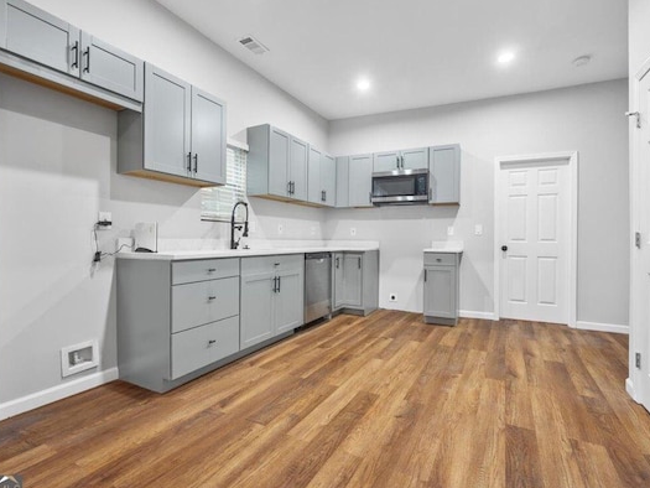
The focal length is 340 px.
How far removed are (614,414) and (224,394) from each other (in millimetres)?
2436

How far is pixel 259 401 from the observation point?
220 centimetres

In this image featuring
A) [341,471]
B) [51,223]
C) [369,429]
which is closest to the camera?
[341,471]

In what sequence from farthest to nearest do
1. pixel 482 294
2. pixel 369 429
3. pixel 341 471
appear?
pixel 482 294 > pixel 369 429 > pixel 341 471

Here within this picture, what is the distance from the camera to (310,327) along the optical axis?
4004mm

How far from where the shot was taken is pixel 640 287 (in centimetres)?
211

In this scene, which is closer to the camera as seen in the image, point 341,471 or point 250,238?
point 341,471

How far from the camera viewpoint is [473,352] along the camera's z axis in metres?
3.11

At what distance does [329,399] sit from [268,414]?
1.34 ft

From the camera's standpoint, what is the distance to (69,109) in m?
2.29

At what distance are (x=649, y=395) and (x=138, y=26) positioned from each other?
4378 millimetres

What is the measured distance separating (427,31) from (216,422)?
3551mm

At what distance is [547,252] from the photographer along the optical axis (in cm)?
412

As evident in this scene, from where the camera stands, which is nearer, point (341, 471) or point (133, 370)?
point (341, 471)

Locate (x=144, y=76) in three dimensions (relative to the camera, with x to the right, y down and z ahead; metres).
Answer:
(-1.29, -1.21, 2.45)

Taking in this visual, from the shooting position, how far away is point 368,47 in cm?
336

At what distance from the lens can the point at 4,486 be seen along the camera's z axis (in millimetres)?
1489

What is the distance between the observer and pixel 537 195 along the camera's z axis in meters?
4.17

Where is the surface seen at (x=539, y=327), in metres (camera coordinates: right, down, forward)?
(2.59, 1.01, 3.96)

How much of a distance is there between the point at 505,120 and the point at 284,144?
293cm

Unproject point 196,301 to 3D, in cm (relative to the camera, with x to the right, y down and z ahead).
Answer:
(-92, 41, 248)

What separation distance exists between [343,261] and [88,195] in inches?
114

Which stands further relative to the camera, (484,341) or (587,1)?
(484,341)
